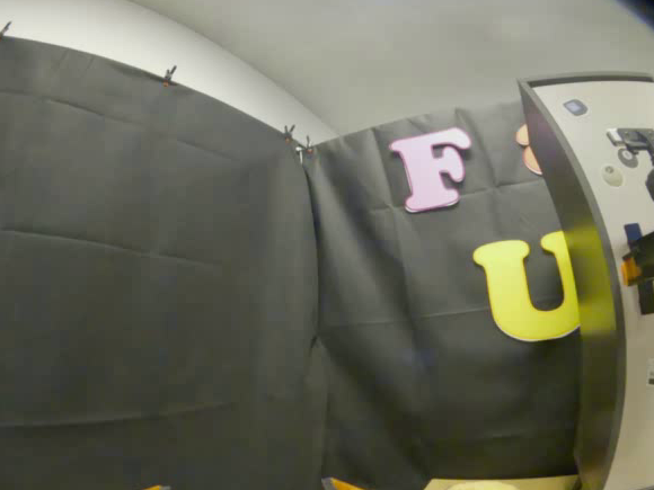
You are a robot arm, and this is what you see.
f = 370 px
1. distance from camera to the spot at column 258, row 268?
about 40.0 in
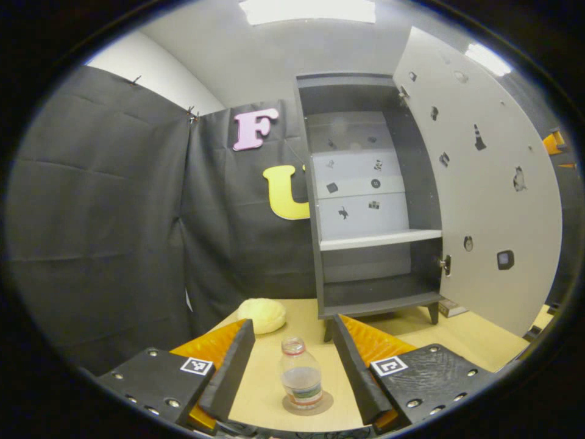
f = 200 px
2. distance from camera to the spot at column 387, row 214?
about 28.8 in
